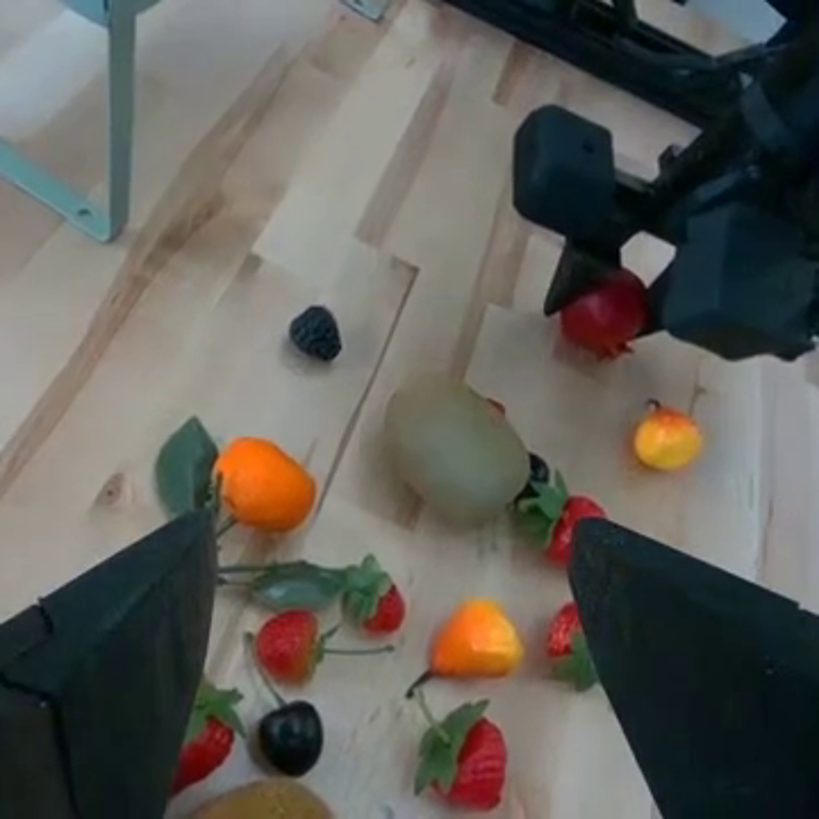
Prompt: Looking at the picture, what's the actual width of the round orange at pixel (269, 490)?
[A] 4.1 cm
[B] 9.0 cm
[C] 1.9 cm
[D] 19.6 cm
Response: A

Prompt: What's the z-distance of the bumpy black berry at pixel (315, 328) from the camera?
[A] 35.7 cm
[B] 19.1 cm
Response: A

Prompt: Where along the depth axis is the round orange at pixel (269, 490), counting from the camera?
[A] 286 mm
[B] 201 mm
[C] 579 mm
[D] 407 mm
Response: A

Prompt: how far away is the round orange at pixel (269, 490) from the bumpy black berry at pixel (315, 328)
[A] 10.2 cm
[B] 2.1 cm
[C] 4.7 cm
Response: A

